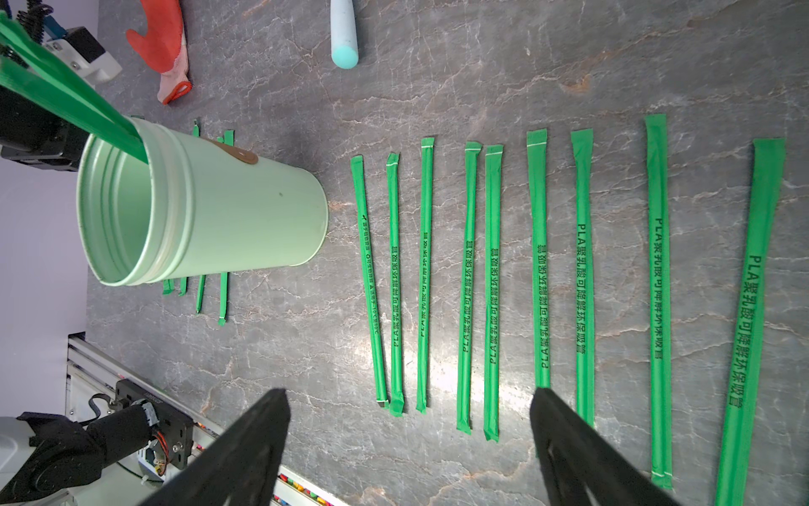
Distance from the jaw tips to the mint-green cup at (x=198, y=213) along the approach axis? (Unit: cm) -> 11.4 centimeters
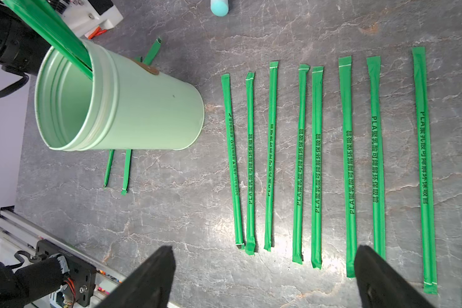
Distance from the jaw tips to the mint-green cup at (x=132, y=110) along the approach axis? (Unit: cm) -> 14.9 centimeters
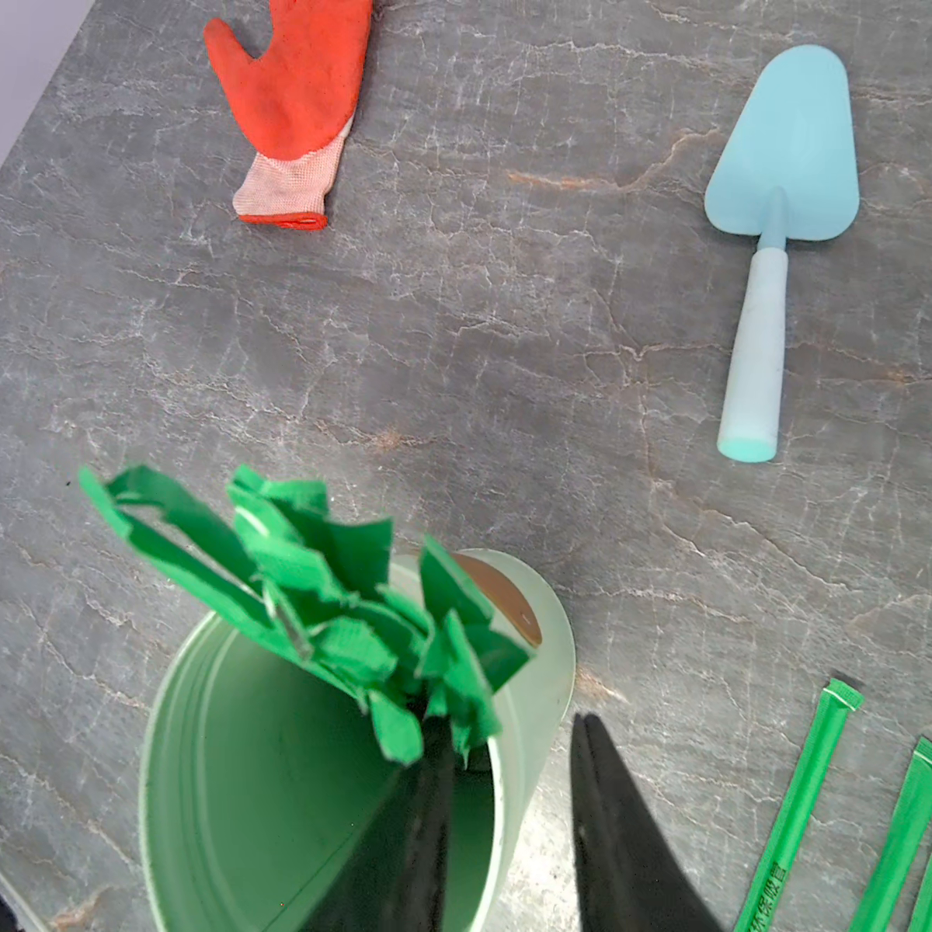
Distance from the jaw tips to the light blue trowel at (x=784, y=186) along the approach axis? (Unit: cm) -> 24.0 centimeters
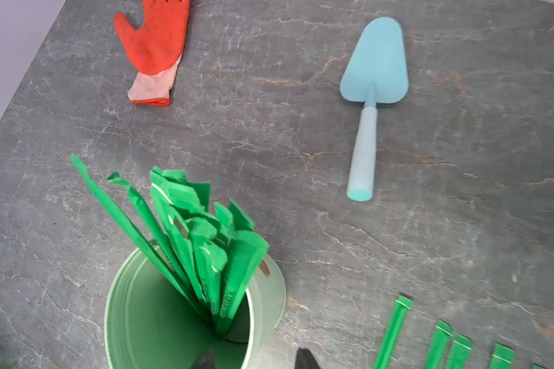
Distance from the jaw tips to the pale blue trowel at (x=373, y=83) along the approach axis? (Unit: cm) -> 27.5 centimeters
